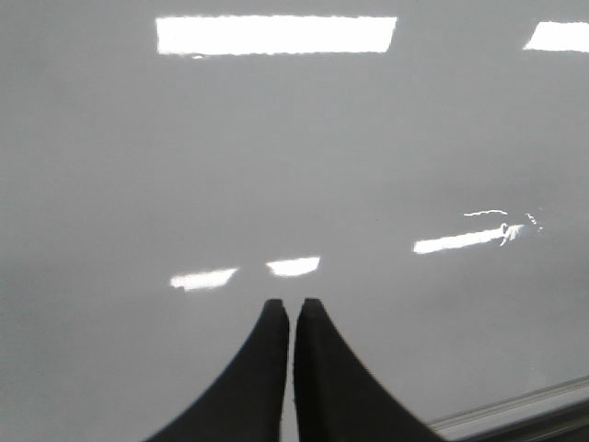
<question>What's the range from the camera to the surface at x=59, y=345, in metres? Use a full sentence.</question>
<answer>The surface at x=59, y=345 is at a depth of 0.274 metres.</answer>
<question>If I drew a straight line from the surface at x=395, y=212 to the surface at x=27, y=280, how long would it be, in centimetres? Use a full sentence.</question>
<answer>As the crow flies, the surface at x=395, y=212 to the surface at x=27, y=280 is 25.9 centimetres.</answer>
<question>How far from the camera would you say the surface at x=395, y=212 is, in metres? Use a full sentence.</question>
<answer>Seen from the camera, the surface at x=395, y=212 lies at a depth of 0.362 metres.</answer>
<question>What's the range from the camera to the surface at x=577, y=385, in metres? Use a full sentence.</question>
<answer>The depth of the surface at x=577, y=385 is 0.394 metres.</answer>
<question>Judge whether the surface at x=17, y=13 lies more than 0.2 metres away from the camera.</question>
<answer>yes</answer>
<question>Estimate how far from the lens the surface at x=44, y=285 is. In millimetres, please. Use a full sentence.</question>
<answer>The surface at x=44, y=285 is at a depth of 276 millimetres.</answer>
